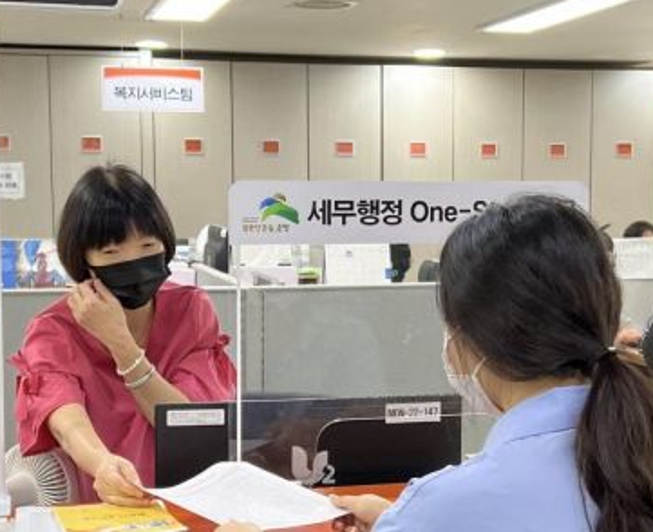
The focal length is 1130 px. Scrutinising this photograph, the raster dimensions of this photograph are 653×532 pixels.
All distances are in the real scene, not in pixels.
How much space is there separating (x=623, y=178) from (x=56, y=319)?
9.50m

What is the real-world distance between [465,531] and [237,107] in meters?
9.40

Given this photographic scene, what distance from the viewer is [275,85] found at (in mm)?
10357

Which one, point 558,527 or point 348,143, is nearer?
point 558,527

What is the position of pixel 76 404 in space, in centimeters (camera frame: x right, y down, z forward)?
(-46, 25, 208)

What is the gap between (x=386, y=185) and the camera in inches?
84.0

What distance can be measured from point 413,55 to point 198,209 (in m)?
2.44

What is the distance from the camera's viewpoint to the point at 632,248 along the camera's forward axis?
18.1ft

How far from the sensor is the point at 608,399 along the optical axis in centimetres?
110

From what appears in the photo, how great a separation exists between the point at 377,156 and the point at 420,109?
0.62m

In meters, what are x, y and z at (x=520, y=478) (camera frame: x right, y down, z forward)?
(0.19, 0.21, 1.09)

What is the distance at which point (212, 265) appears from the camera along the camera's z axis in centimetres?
683

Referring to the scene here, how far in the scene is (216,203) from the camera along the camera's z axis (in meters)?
10.3

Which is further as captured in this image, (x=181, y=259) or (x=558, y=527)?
(x=181, y=259)

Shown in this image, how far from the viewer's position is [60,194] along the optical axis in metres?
9.97

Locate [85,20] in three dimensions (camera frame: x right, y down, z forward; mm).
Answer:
(-1760, -1794, 8327)

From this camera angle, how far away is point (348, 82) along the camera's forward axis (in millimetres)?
10501

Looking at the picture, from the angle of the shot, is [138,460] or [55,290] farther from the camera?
[55,290]

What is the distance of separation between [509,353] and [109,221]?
46.5 inches

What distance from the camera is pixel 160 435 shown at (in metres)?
1.86

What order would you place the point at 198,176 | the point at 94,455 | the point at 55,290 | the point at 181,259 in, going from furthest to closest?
the point at 198,176 → the point at 181,259 → the point at 55,290 → the point at 94,455

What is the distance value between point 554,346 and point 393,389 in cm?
355

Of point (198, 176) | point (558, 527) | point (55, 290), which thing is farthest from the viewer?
point (198, 176)
